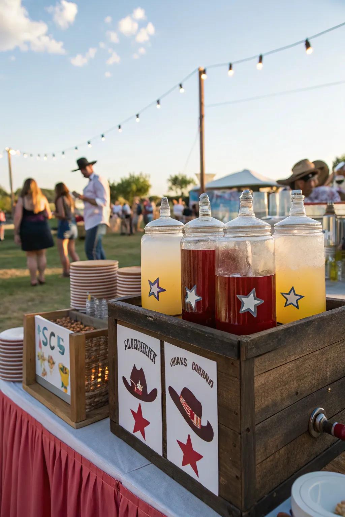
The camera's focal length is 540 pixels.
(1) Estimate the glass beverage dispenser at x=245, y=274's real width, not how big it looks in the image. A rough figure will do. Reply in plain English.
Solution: It's about 11 cm across.
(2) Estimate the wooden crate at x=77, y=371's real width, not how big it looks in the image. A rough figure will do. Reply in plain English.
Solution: It's about 23 cm across.
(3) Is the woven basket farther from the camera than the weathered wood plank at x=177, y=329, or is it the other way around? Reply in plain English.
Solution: The woven basket sits farther back.
